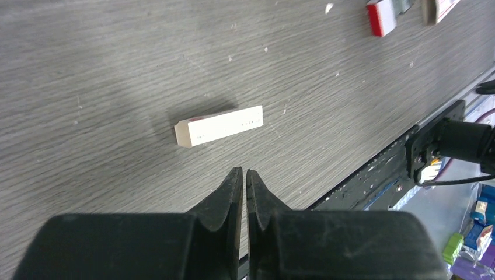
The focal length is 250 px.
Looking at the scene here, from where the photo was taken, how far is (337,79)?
259mm

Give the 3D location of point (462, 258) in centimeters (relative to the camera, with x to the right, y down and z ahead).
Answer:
(58.5, 31.8, 67.8)

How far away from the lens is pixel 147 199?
0.174m

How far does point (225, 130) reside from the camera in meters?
0.161

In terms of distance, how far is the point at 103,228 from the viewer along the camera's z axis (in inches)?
1.27

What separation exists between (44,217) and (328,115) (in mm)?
246

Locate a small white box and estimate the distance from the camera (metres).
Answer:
(219, 125), 0.157 metres

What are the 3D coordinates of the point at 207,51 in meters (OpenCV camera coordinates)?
(-0.028, -0.063, 0.175)

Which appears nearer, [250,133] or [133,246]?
[133,246]

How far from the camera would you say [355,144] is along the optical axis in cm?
30.5

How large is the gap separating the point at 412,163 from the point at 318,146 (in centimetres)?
22.5

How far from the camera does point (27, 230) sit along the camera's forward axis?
13.9 centimetres

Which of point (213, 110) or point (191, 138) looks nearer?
point (191, 138)

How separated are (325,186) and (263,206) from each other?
22.3 cm

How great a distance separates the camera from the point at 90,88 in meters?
0.142

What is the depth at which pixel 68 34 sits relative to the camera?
13.1 cm

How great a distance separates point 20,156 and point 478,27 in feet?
2.143

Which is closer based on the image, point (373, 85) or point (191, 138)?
point (191, 138)
